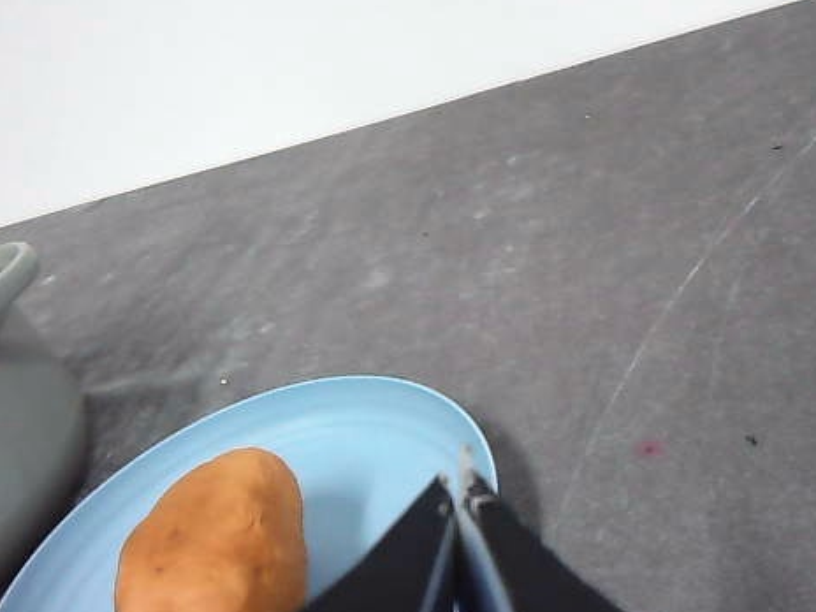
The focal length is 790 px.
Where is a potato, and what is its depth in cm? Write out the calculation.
Position in the image: (211, 549)
Opposite edges: (123, 546), (305, 546)
Span in the image = 305 - 123 = 182 px
Actual span ≈ 5.8 cm
Distance from the camera = focal length × actual span / span in the image = 790 × 5.8 / 182 = 25.2 cm
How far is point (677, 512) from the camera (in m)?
0.274
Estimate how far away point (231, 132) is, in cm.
81.3
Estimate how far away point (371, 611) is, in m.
0.085
